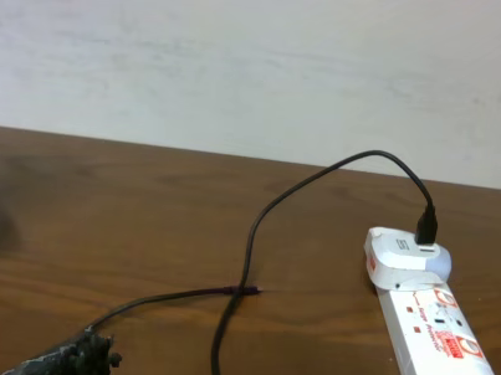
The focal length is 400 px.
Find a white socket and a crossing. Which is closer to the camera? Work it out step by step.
White socket: at (434, 335), depth ~ 29.7 cm
Crossing: at (240, 291), depth ~ 34.8 cm
Compare the depths: 29.7 < 34.8
Answer: white socket
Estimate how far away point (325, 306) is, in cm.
35.0
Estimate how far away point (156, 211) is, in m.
0.441
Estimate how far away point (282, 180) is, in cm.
54.7
